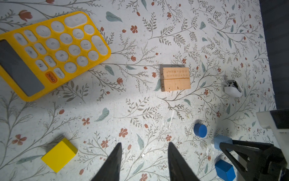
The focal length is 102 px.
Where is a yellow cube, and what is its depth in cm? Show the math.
Location: (59, 154)
Edge pixels: (53, 147), (67, 162)
Size in the image = sqrt((67 - 53)**2 + (162 - 147)**2) = 21 px
Physical size ~ 2.9 cm
Distance from the camera = focal length * physical size / size in the image = 102 * 2.9 / 21 = 14.1 cm
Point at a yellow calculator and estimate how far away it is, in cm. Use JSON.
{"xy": [51, 47], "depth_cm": 15.1}
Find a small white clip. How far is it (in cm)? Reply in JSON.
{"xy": [233, 91], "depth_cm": 29.5}
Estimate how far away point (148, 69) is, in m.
0.225
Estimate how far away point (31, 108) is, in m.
0.149
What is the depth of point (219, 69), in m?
0.315
